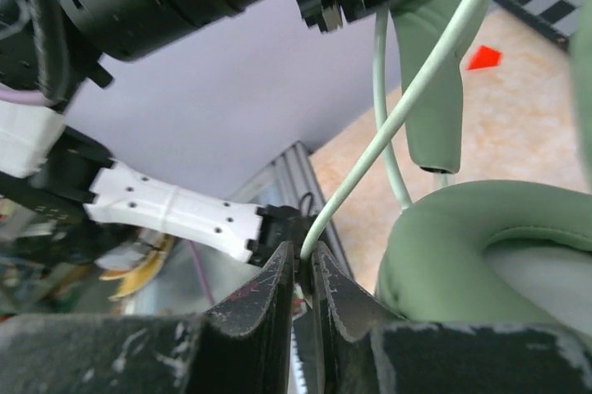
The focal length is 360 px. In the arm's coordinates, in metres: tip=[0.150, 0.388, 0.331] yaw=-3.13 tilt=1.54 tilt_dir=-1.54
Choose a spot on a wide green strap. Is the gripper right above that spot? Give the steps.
Wide green strap: at (420, 16)
Where the gripper would land: (491, 380)
Error right in the image ≈ 0.076 m (measured parallel to the ground, though from here the point appears left of the landing spot)
Error up in the image ≈ 0.089 m
Image right, in the arm's axes = (cos(yaw), sin(yaw)) = (cos(-3.13), sin(-3.13)) = (-1.000, -0.012)
Image up, in the arm's axes = (-sin(yaw), cos(yaw)) = (0.012, -1.000)
Move = error right × image right + error up × image up = 0.076 × (-1.000, -0.012) + 0.089 × (0.012, -1.000) = (-0.075, -0.090) m
Target = tip + move = (0.150, 0.388) + (-0.075, -0.090) = (0.075, 0.298) m
Distance to move = √((-0.075)² + (-0.090)²) = 0.117 m
Lined up (within 0.02 m)? 0.117 ≥ 0.02, so no
